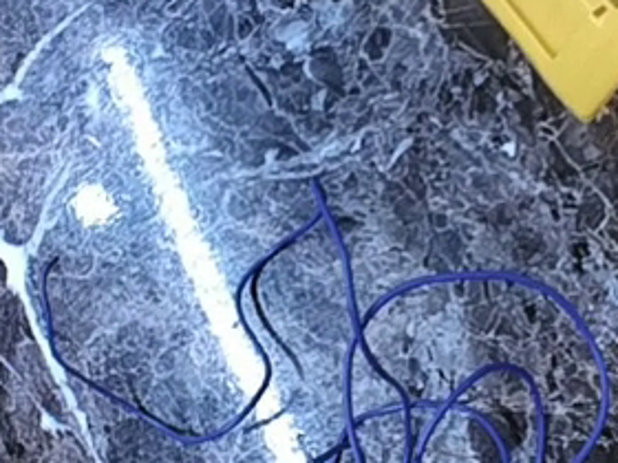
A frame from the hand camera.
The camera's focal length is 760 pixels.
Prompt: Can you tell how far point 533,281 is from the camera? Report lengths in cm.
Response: 19.5

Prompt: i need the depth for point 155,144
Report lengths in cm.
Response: 24.8

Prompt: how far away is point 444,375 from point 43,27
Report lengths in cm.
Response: 19.8

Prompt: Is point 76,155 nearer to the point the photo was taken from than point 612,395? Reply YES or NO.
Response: NO.

